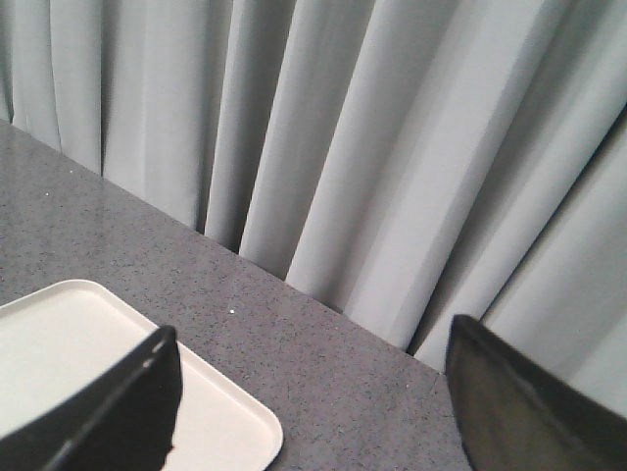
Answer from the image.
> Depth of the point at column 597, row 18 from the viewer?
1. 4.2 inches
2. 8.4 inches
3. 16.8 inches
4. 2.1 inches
3
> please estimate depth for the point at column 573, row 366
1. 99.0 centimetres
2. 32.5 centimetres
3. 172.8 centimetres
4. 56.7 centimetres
4
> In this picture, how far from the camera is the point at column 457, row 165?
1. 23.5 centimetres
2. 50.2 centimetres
2
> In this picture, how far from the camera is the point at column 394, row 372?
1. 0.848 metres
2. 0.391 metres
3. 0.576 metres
3
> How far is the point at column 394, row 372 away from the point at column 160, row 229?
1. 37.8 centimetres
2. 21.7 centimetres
1
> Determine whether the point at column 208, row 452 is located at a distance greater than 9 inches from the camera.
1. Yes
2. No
1
